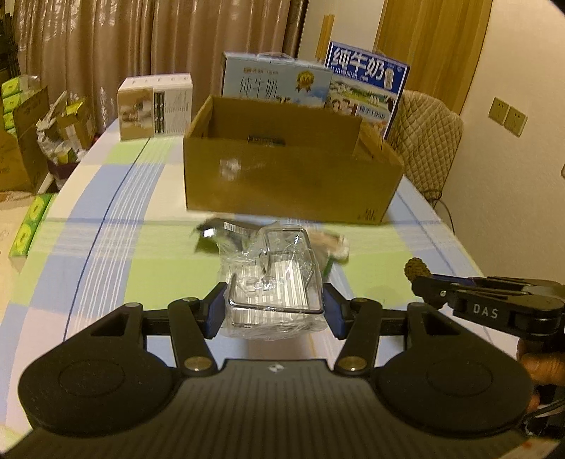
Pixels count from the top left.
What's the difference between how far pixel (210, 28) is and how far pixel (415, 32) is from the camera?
Roughly 54.6 cm farther from the camera.
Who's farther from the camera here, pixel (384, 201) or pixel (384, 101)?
Pixel (384, 101), I'd say.
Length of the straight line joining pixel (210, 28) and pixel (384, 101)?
roughly 112.6 cm
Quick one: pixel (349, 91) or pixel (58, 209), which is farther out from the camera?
That's pixel (349, 91).
